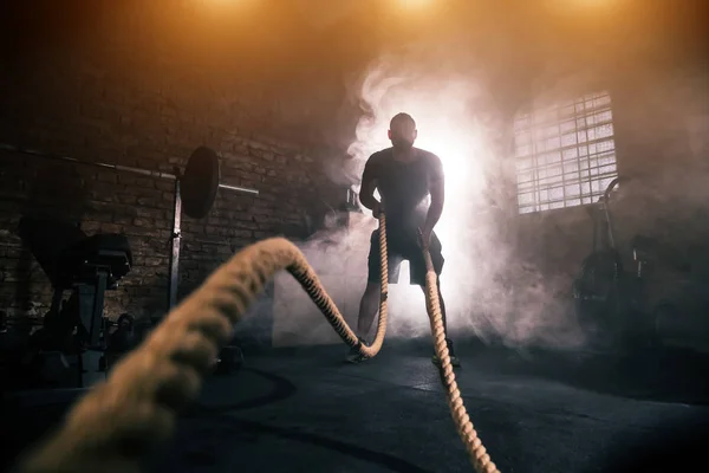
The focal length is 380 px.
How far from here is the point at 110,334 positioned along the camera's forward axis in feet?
12.2

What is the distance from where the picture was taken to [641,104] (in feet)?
19.5

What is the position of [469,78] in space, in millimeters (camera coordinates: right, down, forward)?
(2225, -3046, 7406)

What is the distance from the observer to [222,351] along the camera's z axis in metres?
2.99

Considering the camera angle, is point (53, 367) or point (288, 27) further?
point (288, 27)

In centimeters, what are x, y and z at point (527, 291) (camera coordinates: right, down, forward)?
(281, 89, 623)

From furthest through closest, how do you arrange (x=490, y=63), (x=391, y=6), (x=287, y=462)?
(x=490, y=63)
(x=391, y=6)
(x=287, y=462)

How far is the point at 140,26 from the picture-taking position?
15.5 feet

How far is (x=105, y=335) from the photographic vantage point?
9.71ft

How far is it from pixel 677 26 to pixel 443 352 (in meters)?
6.56

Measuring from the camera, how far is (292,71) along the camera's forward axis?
6.23m

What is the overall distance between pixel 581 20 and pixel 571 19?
16 cm

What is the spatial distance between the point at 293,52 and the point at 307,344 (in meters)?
4.55

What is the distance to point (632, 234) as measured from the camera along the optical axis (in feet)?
18.8

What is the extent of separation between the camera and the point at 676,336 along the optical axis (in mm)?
4926

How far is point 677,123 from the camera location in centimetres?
561

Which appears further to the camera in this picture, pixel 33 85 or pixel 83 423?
pixel 33 85

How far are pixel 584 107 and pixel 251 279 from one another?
25.6 ft

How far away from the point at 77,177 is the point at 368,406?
13.2 ft

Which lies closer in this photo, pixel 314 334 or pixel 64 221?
pixel 64 221

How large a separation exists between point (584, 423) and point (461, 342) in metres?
3.28

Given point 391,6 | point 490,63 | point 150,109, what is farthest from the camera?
point 490,63

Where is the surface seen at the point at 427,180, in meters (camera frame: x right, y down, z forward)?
(0.64, -0.49, 3.38)
